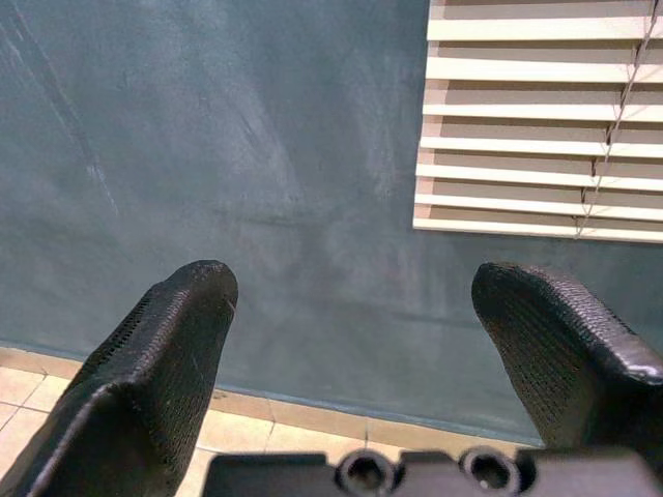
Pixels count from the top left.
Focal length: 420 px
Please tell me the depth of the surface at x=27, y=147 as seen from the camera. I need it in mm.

509 millimeters

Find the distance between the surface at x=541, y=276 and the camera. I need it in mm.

80 millimeters

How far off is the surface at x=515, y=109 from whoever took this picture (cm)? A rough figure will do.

31 centimeters

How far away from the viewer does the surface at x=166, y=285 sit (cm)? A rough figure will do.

8 centimeters

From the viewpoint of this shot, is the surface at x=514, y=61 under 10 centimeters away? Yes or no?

No

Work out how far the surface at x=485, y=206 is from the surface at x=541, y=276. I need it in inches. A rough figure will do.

12 inches

